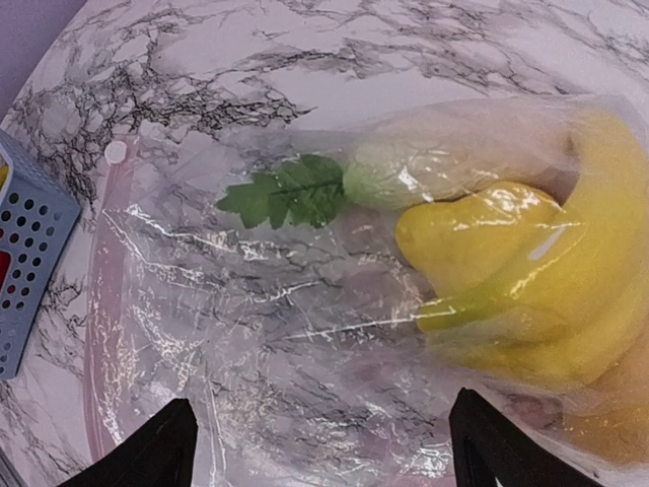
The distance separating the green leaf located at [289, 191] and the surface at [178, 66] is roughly 19.8 cm.
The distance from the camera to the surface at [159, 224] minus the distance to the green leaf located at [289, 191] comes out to 5.1 cm.
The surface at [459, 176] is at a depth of 15.2 cm.
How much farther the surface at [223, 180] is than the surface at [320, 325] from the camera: 3.9 cm.
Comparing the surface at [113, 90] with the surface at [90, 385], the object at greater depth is the surface at [113, 90].
